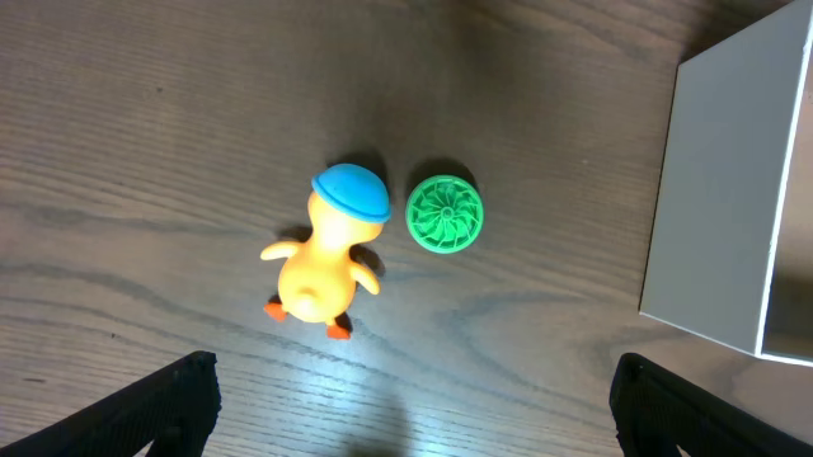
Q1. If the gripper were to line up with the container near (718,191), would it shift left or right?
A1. Right

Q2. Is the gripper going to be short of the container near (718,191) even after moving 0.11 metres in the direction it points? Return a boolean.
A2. True

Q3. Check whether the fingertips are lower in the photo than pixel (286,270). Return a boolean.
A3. True

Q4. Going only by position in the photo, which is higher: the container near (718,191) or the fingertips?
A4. The container near (718,191)

